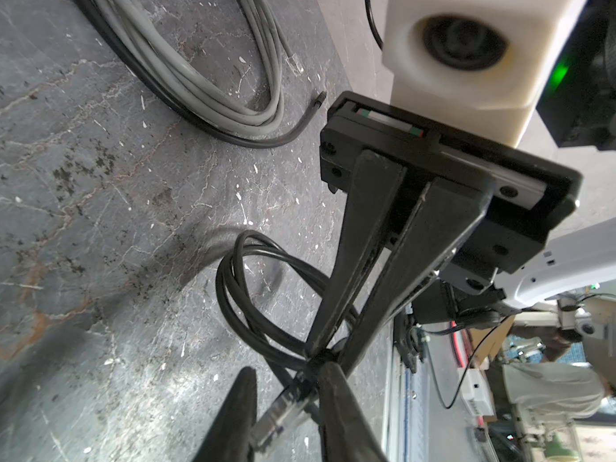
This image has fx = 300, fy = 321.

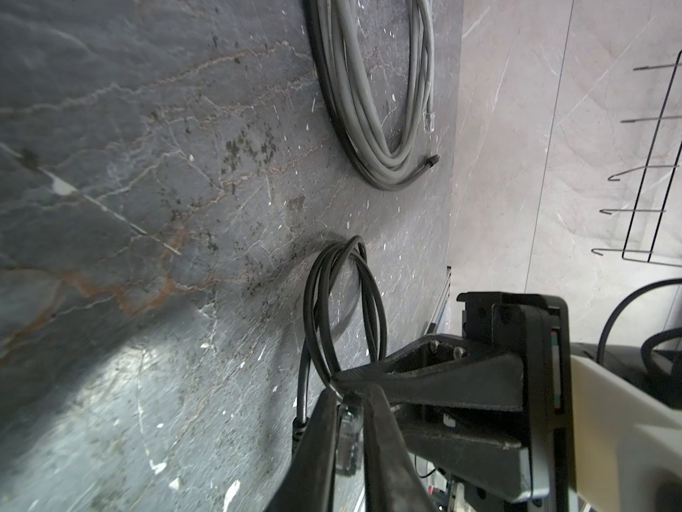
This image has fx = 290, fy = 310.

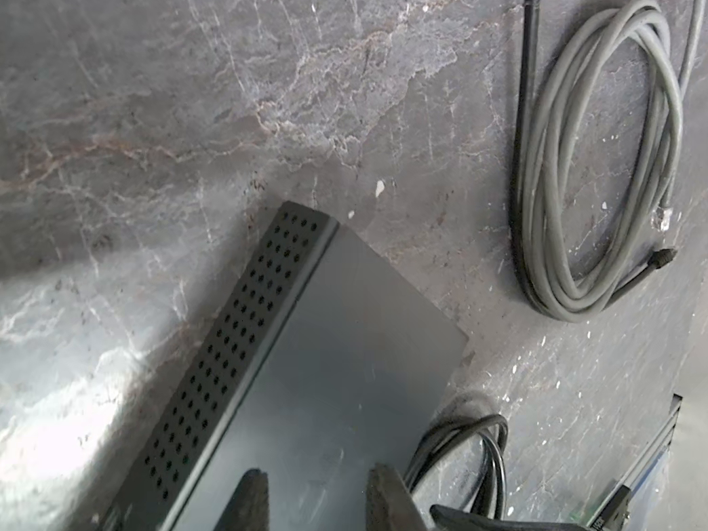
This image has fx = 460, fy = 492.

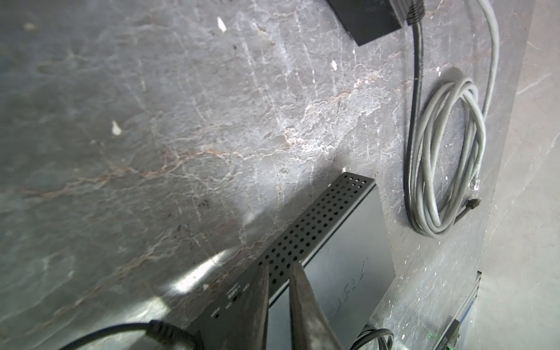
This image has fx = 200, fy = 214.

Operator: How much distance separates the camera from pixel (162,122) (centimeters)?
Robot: Approx. 7.9 cm
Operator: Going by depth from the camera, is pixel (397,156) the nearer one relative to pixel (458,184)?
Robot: Yes
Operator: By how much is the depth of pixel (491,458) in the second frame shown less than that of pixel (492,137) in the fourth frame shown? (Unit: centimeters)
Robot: 29.1 cm
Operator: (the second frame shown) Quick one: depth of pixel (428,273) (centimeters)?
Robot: Approx. 49.9 cm
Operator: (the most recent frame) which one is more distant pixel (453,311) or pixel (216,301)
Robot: Pixel (453,311)
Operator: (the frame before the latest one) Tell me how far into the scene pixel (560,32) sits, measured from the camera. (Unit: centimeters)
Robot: Approx. 23.8 cm
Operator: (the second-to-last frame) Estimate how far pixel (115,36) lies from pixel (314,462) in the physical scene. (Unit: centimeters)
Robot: Approx. 13.0 cm
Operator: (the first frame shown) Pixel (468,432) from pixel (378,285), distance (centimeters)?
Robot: Approx. 79.6 cm
